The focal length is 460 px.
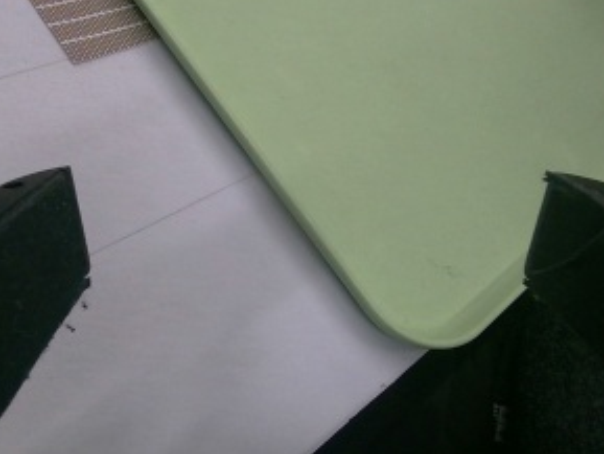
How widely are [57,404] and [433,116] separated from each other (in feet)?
0.736

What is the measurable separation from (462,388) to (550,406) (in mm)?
44

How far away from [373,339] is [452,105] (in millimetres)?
149

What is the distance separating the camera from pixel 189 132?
0.207 meters

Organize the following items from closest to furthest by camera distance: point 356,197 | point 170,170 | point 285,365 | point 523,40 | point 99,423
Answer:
point 99,423 < point 285,365 < point 170,170 < point 356,197 < point 523,40

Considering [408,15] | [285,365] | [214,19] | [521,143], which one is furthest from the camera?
[408,15]

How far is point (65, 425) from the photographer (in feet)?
0.470

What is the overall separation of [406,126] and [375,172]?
39mm

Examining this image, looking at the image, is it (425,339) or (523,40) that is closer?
(425,339)

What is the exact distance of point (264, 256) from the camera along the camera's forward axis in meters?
0.192

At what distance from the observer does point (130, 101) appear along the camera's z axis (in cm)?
20.5

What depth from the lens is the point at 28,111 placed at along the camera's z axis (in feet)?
0.611

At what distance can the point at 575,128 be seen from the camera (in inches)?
11.37

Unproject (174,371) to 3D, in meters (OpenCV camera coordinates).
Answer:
(-0.046, 0.052, 0.161)

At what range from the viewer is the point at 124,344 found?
0.523 ft

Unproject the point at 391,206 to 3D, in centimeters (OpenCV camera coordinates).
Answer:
(4.3, -1.0, 22.0)

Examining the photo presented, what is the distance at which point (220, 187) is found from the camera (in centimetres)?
20.0

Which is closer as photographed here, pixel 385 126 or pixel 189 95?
pixel 189 95

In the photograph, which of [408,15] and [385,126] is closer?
[385,126]

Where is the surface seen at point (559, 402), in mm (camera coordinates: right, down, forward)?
(131, 90, 238)

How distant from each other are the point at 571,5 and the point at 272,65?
261 mm

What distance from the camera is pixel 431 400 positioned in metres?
0.259

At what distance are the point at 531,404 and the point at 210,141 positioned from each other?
21.7 centimetres
